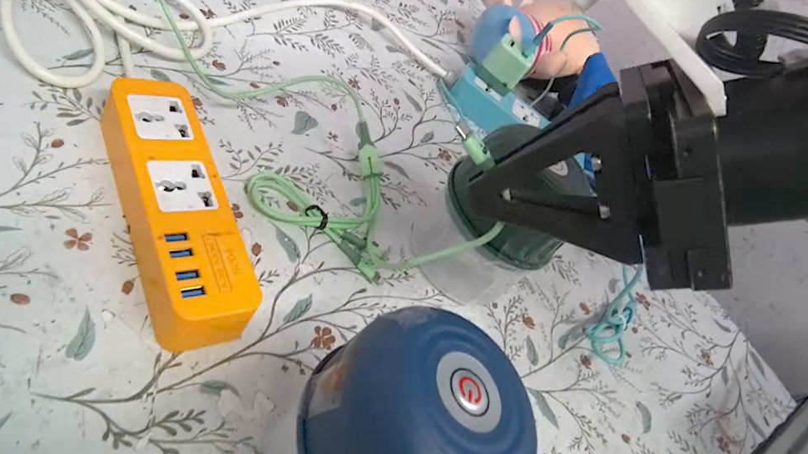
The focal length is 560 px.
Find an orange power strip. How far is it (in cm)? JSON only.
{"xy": [200, 282], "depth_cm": 27.4}
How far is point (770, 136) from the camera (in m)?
0.206
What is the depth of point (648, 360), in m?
0.471
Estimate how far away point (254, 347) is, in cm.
30.2
